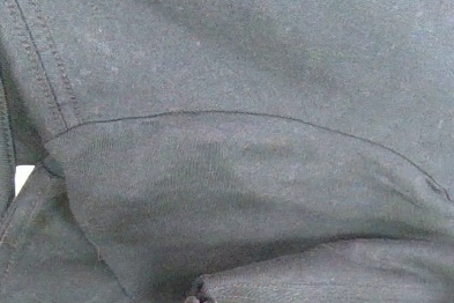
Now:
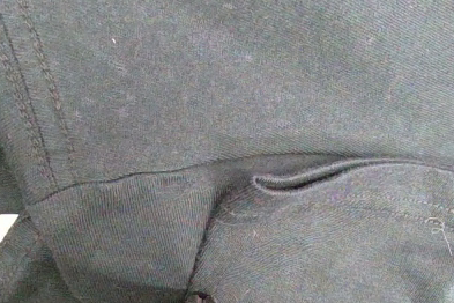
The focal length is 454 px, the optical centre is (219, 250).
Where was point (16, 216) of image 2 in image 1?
[34, 167]
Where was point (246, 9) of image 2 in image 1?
[192, 10]
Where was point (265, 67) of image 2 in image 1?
[211, 52]
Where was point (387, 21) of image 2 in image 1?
[301, 15]
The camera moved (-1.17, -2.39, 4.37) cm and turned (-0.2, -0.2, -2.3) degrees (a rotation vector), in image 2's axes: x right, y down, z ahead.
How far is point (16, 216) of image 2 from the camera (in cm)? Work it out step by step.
In image 1: (34, 167)
Lens distortion: small
Corrected for the turn = (34, 167) rotated by (0.2, 0.2, 2.3) degrees = (39, 158)
Disparity in y = 158 - 216 = -58 px
Pixels from centre = 158 - 250 = -92 px
Depth = (focal length × move down - pixels from centre × move ahead) / disparity = (454 × (-2.39) - (-92) × 4.37) / (-58) = (-1085.06 - (-402.04)) / (-58) = -683.02 / (-58) = 11.8 cm
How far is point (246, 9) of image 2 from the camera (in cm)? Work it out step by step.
In image 1: (192, 10)
Lens distortion: small
Corrected for the turn = (192, 10) rotated by (0.2, 0.2, 2.3) degrees = (203, 7)
Disparity in x = 203 - 246 = -43 px
Pixels from centre = 203 - 219 = -16 px
Depth = (focal length × move right - pixels from centre × move ahead) / disparity = (454 × (-1.17) - (-16) × 4.37) / (-43) = (-531.18 - (-69.92)) / (-43) = -461.26 / (-43) = 10.7 cm
